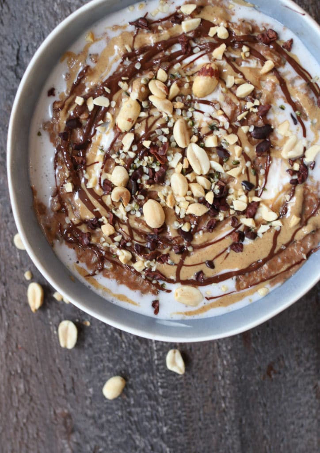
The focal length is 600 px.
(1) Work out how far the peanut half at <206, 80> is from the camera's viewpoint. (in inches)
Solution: 10.0
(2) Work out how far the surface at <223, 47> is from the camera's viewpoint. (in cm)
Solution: 25.5
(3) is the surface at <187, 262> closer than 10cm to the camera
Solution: no
